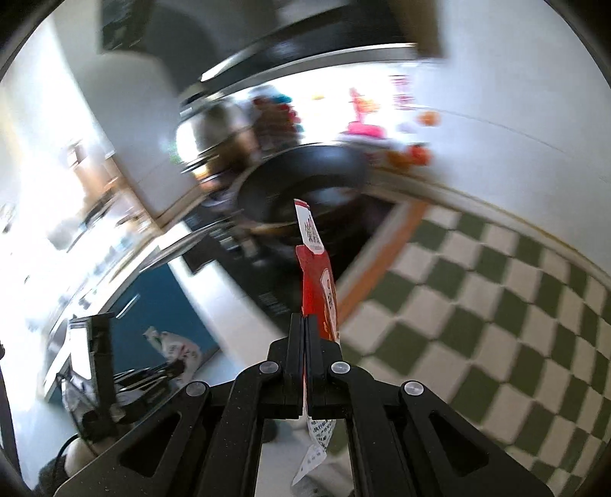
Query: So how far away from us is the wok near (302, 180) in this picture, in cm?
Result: 57cm.
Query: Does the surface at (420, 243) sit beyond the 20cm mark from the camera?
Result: Yep.
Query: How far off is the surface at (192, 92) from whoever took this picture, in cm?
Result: 67cm.
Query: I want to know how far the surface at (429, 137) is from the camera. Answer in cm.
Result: 40cm.
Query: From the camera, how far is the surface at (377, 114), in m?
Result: 0.45m.
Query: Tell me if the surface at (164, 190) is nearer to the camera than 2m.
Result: Yep.
